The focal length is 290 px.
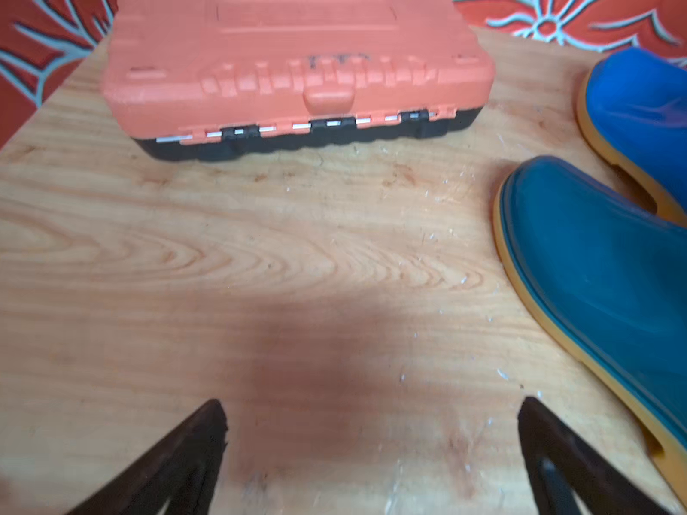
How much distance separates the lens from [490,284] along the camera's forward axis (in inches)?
7.39

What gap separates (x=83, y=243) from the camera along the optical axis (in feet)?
0.632

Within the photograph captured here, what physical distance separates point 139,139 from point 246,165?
0.064 m

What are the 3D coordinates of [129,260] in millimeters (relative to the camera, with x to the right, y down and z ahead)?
(-129, 1, 189)

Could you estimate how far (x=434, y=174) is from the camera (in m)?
0.226

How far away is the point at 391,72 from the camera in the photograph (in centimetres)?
19.0

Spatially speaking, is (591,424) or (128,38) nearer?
(591,424)

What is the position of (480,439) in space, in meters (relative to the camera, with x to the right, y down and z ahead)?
(0.073, 0.090, 0.149)

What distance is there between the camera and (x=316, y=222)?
0.668 feet

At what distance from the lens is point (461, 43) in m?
0.208

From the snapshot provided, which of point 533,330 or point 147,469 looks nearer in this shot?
point 147,469

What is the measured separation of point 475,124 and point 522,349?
19.1 centimetres

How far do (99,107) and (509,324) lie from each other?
342 mm

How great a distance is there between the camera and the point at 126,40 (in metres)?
0.195

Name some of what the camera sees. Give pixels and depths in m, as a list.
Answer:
- flat orange tool case (297,67): 0.188 m

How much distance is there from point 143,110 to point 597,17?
1.651ft

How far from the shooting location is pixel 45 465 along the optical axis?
0.145 metres
